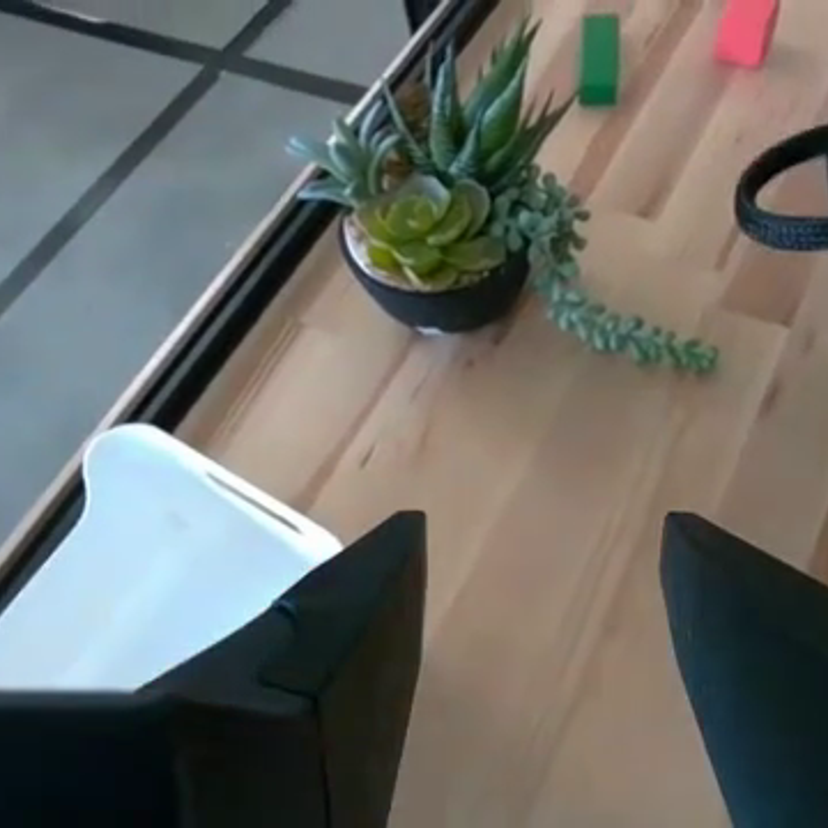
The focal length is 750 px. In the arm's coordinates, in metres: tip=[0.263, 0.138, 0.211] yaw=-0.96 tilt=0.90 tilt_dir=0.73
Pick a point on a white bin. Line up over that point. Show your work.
White bin: pixel (152, 564)
Where the gripper would land: (597, 750)
Error right in the image ≈ -0.206 m
Error up in the image ≈ 0.083 m
Image right, in the arm's axes = (cos(yaw), sin(yaw)) = (cos(-0.96), sin(-0.96)) = (0.574, -0.819)
Image up, in the arm's axes = (-sin(yaw), cos(yaw)) = (0.819, 0.574)
Move = error right × image right + error up × image up = -0.206 × (0.574, -0.819) + 0.083 × (0.819, 0.574) = (-0.050, 0.216) m
New position = tip + move = (0.263, 0.138) + (-0.050, 0.216) = (0.213, 0.354) m
Distance to move = √((-0.050)² + 0.216²) = 0.222 m
Lined up already (within 0.02 m)? 0.222 ≥ 0.02, so no
